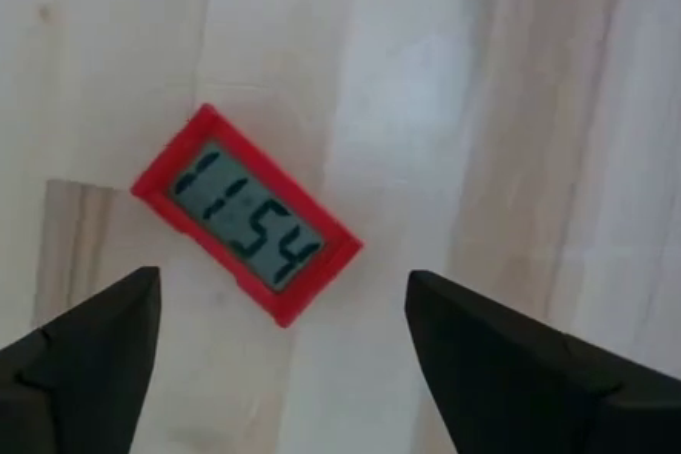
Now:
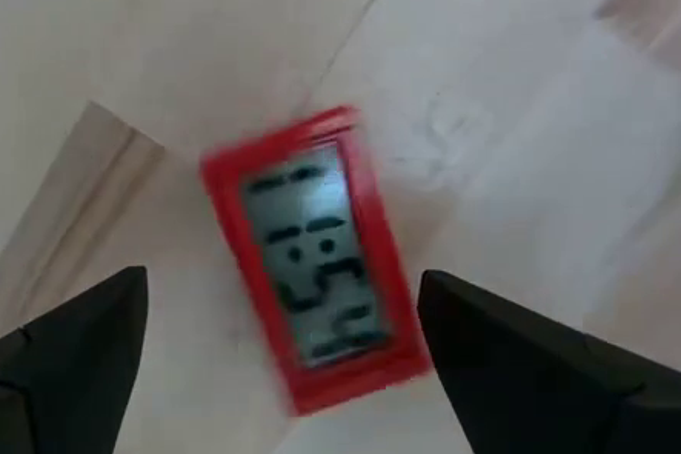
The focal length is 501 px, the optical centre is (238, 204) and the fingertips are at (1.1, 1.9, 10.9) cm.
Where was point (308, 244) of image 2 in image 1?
[234, 206]
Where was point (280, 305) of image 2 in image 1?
[238, 256]
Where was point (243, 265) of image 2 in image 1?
[199, 241]
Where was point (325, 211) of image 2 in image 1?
[232, 179]
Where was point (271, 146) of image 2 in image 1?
[172, 154]
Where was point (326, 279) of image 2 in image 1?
[259, 223]
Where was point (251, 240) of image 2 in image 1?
[194, 222]
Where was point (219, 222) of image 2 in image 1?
[166, 220]
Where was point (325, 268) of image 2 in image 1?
[254, 216]
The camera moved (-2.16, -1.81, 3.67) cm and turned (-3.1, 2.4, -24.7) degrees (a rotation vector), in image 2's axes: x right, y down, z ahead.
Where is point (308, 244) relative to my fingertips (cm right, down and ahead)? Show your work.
Same point in image 1: (234, 206)
Lens distortion: small
Corrected for the turn = (234, 206) rotated by (3.1, -2.4, 24.7) degrees = (219, 173)
Parallax in x = 219 - 308 = -89 px
Pixels from centre = 219 - 238 = -19 px
Depth = (focal length * move right - pixels from centre * move ahead) / parallax = (501 * (-2.16) - (-19) * 3.67) / (-89) = (-1082.16 - (-69.73)) / (-89) = -1012.43 / (-89) = 11.4 cm
Right of the camera = (x - centre x) * depth / focal length = (308 - 238) * 11.4 / 501 = 1.6 cm
Down from the camera = (y - centre y) * depth / focal length = (244 - 204) * 11.4 / 501 = 0.9 cm
Offset = (right, down, depth) - fingertips = (1.6, 0.9, 11.4) - (1.1, 1.9, 10.9) = (0.5, -1.0, 0.5) cm
Between the fingers? maybe
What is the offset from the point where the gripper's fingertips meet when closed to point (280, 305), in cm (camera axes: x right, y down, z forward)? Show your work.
Same point in image 1: (238, 256)
Lens distortion: small
Corrected for the turn = (238, 256) rotated by (3.1, -2.4, 24.7) degrees = (202, 220)
Parallax in y = 220 - 305 = -85 px
Pixels from centre = 220 - 204 = 16 px
Depth = (focal length * move down - pixels from centre * move ahead) / parallax = (501 * (-1.81) - 16 * 3.67) / (-85) = (-906.81 - 58.72) / (-85) = -965.53 / (-85) = 11.4 cm
Right of the camera = (x - centre x) * depth / focal length = (280 - 238) * 11.4 / 501 = 1.0 cm
Down from the camera = (y - centre y) * depth / focal length = (305 - 204) * 11.4 / 501 = 2.3 cm
Offset = (right, down, depth) - fingertips = (1.0, 2.3, 11.4) - (1.1, 1.9, 10.9) = (-0.1, 0.4, 0.5) cm
Between the fingers? yes
